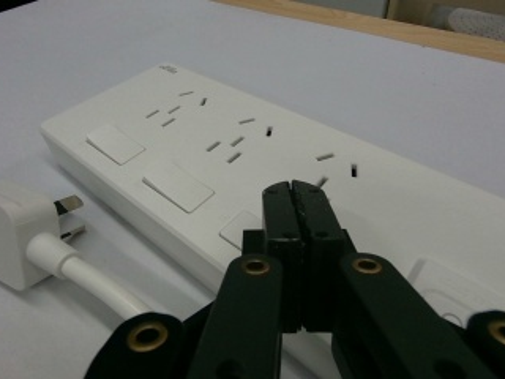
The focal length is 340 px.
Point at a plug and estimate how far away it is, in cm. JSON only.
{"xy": [10, 215], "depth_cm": 11.4}
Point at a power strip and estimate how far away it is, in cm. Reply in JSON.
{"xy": [174, 146], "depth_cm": 15.3}
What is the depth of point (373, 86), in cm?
23.0
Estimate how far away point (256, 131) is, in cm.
15.8
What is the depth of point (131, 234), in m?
0.151
